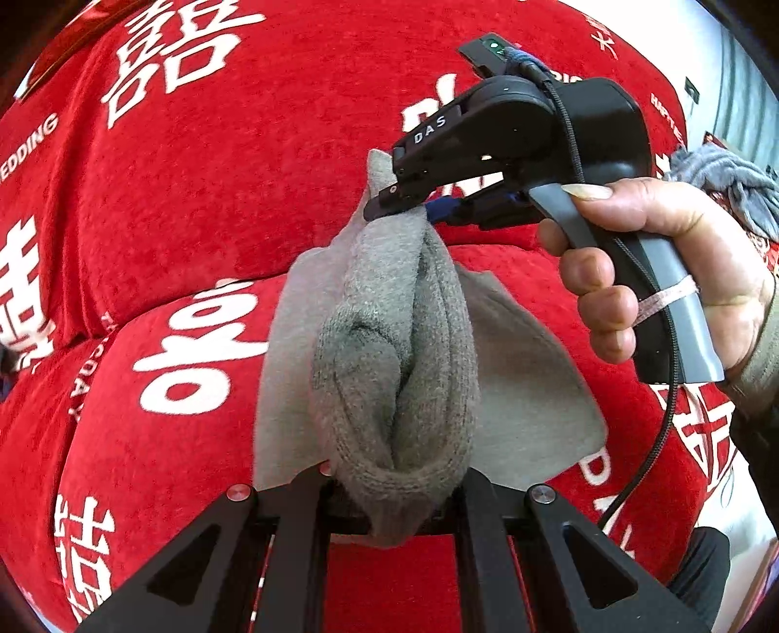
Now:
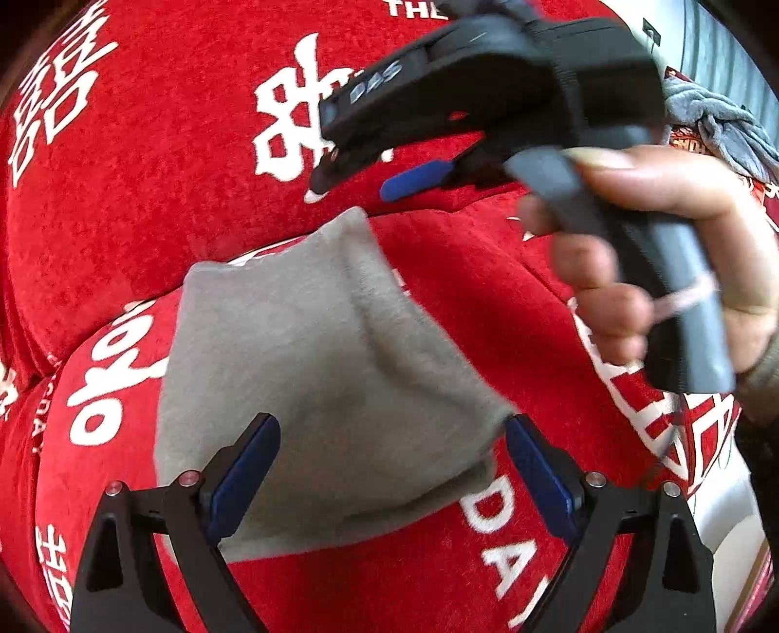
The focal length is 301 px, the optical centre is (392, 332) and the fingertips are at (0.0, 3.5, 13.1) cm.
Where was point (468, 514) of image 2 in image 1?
[584, 471]
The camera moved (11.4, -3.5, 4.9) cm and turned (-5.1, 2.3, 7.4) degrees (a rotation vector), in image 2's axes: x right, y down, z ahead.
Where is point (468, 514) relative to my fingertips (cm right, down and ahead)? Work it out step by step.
Match in image 1: (584, 471)
Lens distortion: too large to triangulate
Depth: about 15.4 cm
Right of the camera: about 4.6 cm
Down from the camera: about 11.0 cm
Offset = (right, down, depth) - fingertips = (4.6, 11.0, 15.4) - (0.0, 3.5, 13.1) = (4.6, 7.5, 2.3) cm
Is that point where the fingertips would close? no
